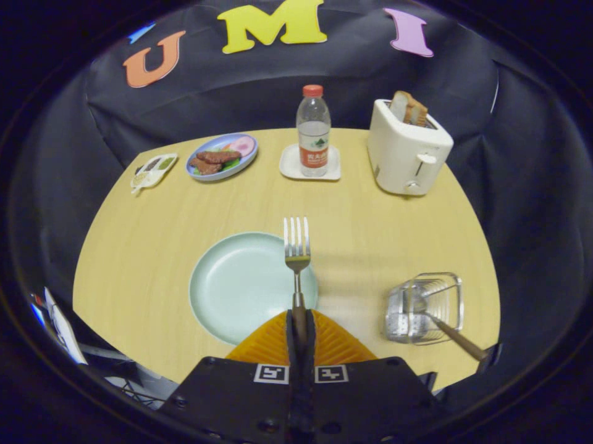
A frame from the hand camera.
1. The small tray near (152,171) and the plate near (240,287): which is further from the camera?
the small tray
